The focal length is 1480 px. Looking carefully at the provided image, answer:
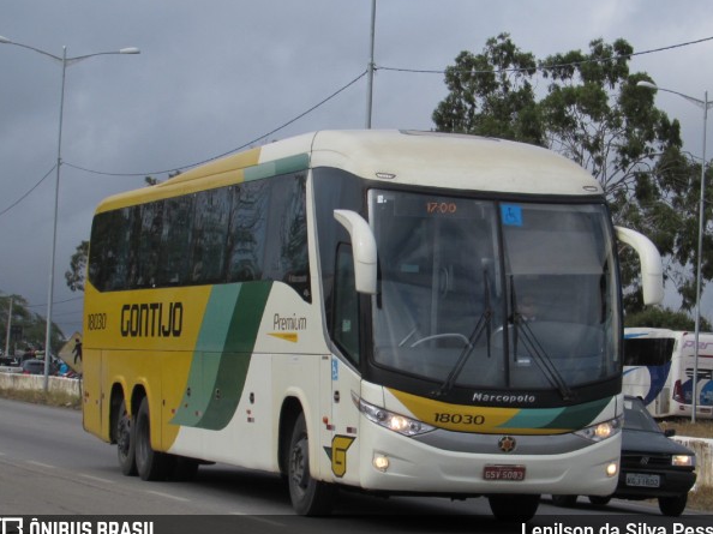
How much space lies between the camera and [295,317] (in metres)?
15.2

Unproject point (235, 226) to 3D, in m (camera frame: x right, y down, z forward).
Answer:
(-1.41, -0.48, 17.35)

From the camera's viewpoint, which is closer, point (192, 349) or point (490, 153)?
point (490, 153)

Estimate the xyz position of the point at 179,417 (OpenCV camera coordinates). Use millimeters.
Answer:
(-2246, 1903, 18805)

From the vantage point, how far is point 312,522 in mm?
14332

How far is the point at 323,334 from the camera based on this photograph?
564 inches

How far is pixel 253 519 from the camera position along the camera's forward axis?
48.0 feet

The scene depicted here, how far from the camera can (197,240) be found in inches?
735

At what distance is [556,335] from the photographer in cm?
1362

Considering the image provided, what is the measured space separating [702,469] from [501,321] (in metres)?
9.39

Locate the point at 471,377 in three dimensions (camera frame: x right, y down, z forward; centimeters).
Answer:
(102, 99, 1325)

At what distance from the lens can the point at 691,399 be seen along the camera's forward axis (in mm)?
52664

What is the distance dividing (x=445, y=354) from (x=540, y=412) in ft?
3.34

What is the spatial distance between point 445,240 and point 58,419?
2510cm

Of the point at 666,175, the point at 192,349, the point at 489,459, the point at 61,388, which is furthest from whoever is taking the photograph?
the point at 666,175

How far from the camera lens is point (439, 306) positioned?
1340 cm

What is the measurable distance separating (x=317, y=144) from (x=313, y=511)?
371cm

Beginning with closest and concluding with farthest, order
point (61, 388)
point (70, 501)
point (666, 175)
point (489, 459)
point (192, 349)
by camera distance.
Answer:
point (489, 459), point (70, 501), point (192, 349), point (61, 388), point (666, 175)

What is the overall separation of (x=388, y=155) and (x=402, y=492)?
3172 millimetres

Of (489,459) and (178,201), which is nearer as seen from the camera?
(489,459)

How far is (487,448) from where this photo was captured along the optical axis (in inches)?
520

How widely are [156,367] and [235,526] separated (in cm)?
626

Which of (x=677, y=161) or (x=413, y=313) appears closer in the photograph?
(x=413, y=313)
